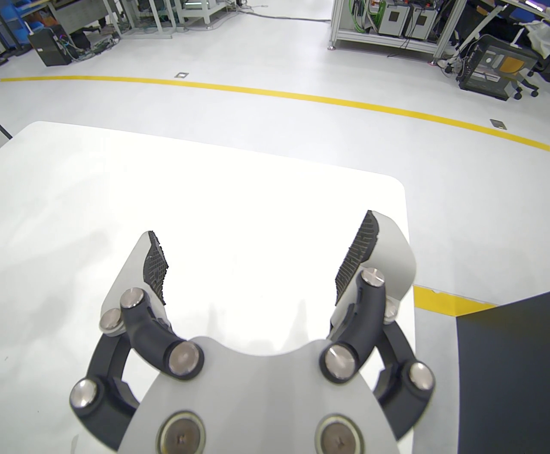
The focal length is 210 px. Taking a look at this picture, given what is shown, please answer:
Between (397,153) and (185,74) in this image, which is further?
(185,74)

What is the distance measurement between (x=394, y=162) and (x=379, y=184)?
1.18 m

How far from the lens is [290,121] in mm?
1537

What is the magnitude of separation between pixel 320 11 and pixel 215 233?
4529 mm

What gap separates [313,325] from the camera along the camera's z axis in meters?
0.25

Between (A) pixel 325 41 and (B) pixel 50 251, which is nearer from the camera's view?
(B) pixel 50 251

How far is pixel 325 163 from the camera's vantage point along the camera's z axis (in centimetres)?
131.3

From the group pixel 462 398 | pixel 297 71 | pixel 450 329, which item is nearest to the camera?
pixel 462 398

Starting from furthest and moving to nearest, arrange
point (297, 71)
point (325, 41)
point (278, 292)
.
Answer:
1. point (325, 41)
2. point (297, 71)
3. point (278, 292)

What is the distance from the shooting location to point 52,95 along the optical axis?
6.710 ft

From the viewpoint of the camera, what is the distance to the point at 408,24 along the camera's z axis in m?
1.80

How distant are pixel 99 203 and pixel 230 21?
3.95 metres

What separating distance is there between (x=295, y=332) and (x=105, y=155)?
524 millimetres

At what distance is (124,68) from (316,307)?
3.21 meters

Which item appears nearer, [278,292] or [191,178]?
[278,292]

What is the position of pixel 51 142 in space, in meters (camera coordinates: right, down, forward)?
(-0.542, -0.214, 0.489)

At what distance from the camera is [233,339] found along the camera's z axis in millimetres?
250

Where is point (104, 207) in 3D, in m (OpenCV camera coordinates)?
(-0.296, -0.033, 0.371)

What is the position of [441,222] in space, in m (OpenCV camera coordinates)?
(0.967, -0.015, 1.065)

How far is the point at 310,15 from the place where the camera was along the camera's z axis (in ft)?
9.52

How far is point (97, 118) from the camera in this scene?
1.70m

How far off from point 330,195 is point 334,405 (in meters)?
0.33

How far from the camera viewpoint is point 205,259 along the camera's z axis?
30.6 centimetres
